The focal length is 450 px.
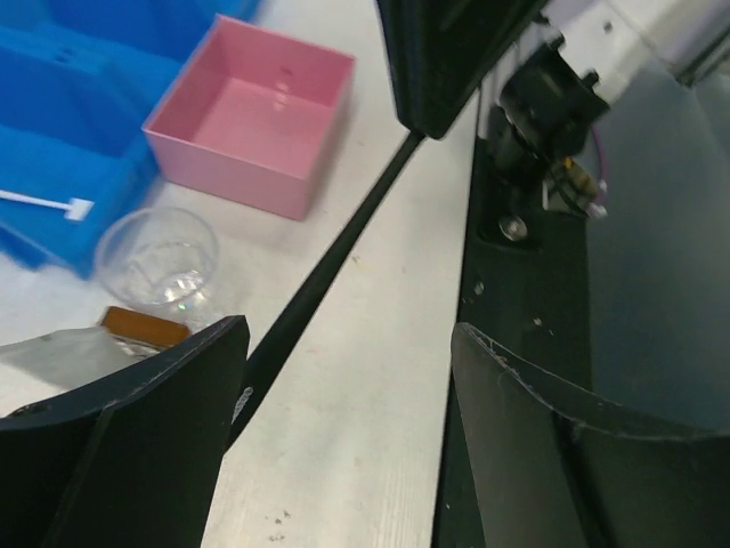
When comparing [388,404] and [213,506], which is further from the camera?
[388,404]

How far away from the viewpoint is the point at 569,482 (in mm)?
63

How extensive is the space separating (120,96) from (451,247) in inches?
13.18

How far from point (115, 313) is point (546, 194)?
444mm

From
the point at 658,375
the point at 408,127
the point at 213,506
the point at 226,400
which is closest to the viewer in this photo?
the point at 226,400

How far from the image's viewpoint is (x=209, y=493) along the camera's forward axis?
0.386ft

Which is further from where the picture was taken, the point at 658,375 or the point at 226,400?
the point at 658,375

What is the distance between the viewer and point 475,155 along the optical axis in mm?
527

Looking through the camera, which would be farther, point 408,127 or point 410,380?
point 410,380

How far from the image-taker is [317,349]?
40.1 cm

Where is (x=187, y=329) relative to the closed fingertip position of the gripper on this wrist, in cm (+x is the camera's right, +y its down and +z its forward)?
(-11.7, 1.8, 16.3)

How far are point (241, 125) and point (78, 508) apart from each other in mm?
484

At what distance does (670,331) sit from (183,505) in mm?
505

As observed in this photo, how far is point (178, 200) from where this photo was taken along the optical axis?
0.446 m

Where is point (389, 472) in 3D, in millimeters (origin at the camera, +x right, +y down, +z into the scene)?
(22, 158, 366)

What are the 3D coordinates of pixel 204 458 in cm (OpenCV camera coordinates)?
(-4.0, 4.6, 11.4)

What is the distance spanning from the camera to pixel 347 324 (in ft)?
1.362

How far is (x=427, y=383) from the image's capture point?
40.2cm

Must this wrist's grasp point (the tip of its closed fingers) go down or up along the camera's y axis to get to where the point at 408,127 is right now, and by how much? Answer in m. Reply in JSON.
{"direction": "up", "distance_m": 0.076}

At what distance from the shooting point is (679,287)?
48.4 centimetres

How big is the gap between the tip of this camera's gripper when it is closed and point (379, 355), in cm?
26.3

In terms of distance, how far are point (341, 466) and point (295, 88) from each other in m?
0.403

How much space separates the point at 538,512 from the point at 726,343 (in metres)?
0.522

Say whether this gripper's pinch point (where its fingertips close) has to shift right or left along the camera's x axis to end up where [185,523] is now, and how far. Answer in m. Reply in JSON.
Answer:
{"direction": "left", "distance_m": 0.036}

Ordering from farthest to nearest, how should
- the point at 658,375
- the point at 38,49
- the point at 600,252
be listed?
the point at 600,252, the point at 658,375, the point at 38,49

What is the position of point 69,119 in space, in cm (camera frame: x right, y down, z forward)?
(-27.8, -15.1, 42.0)

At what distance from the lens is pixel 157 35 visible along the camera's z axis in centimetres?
49.8
